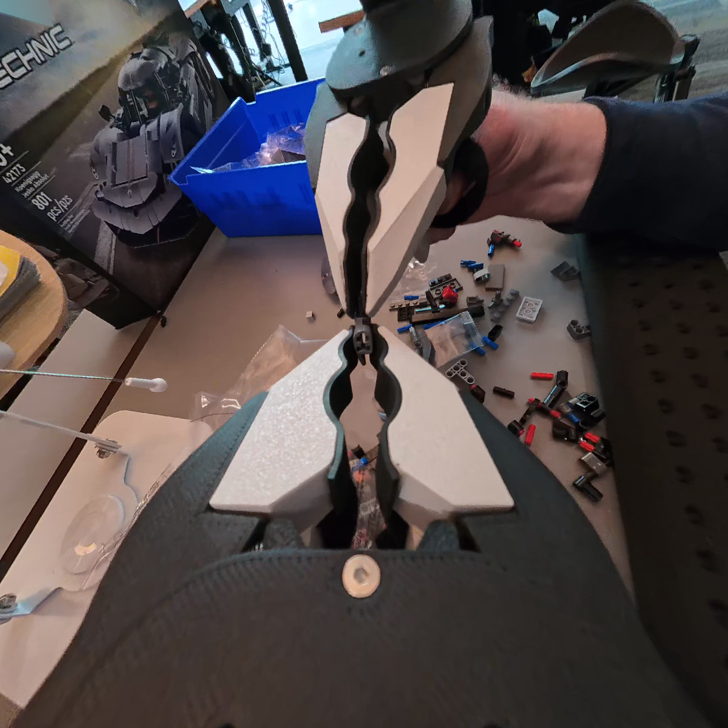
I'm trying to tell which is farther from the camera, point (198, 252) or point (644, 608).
point (198, 252)

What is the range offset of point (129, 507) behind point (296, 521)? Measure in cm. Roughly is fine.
approximately 21 cm

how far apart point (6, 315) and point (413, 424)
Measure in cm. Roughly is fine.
approximately 25 cm

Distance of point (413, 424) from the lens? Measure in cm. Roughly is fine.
approximately 8 cm

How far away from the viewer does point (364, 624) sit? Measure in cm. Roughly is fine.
approximately 4 cm

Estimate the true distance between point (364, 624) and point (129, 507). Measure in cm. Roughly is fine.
approximately 34 cm

